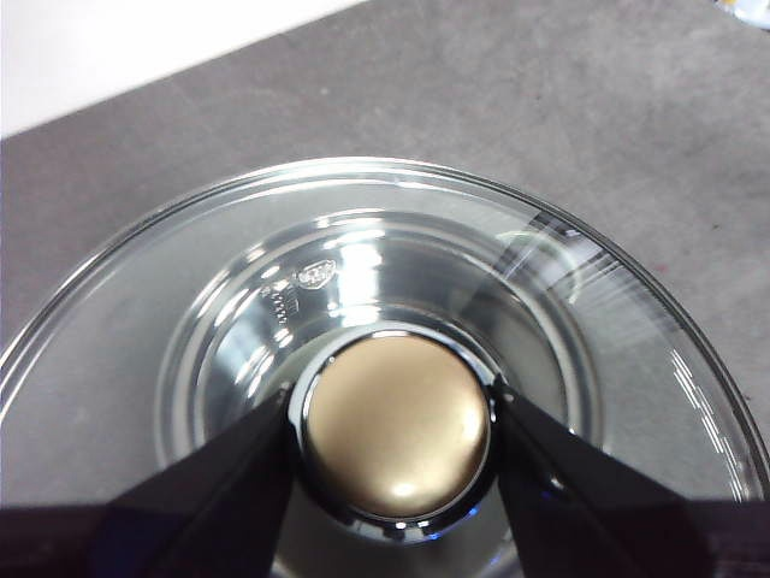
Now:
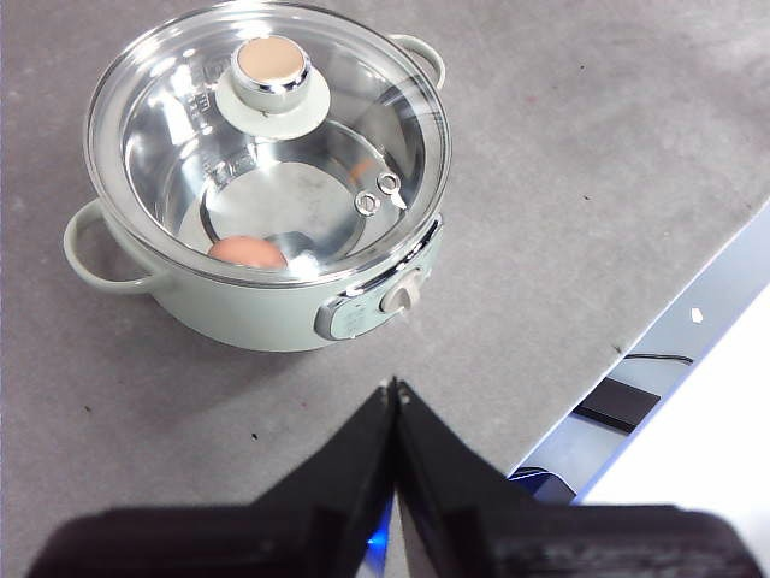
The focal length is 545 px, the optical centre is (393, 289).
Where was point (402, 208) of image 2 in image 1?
hidden
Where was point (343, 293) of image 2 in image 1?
out of view
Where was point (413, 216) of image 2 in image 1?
hidden
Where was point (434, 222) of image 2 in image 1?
hidden
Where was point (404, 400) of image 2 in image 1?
on the gripper
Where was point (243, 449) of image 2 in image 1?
out of view
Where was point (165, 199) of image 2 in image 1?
hidden
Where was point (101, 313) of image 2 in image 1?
hidden
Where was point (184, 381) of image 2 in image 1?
out of view
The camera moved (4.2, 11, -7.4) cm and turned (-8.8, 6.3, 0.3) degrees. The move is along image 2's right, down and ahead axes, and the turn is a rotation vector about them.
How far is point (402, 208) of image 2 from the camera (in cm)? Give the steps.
In image 1: hidden, so can't triangulate
Depth ~ 38.2 cm
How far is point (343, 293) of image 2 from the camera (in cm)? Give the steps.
In image 1: out of view, so can't triangulate
Depth ~ 35.0 cm
